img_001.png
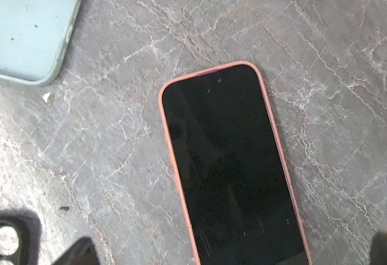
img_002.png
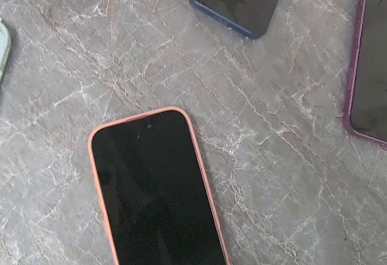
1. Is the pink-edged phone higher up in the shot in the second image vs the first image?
no
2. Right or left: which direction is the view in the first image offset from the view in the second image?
left
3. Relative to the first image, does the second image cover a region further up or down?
up
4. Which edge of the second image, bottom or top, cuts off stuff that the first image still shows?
bottom
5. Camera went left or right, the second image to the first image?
left
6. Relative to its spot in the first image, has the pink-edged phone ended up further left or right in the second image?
left
